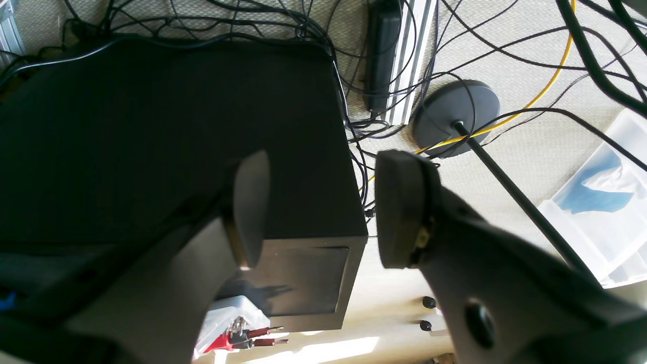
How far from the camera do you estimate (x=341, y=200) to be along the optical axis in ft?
0.834

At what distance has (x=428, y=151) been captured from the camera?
0.748m

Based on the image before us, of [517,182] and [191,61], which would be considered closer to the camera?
[191,61]

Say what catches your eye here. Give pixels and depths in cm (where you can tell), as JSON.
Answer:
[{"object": "black box", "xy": [176, 126], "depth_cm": 32.3}, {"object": "clear plastic bin", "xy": [606, 202]}]

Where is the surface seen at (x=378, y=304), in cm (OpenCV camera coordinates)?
(25.8, 61.8, 141.6)

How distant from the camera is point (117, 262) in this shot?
0.199 feet

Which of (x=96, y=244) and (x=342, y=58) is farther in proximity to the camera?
(x=342, y=58)

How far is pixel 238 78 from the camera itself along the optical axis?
1.392ft

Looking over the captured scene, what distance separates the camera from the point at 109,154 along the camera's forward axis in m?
0.282

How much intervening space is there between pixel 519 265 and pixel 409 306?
157.3cm

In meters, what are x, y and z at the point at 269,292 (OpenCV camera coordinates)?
(-0.063, 0.115, 0.292)

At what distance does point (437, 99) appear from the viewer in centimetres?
67.5

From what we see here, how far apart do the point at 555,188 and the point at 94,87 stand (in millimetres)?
1366

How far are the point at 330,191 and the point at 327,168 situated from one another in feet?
0.105

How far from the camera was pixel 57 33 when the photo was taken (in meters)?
0.534

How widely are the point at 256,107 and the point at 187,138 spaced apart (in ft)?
0.322

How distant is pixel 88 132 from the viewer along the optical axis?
0.304 meters

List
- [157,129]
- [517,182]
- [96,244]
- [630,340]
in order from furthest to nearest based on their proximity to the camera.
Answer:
[517,182] → [157,129] → [96,244] → [630,340]
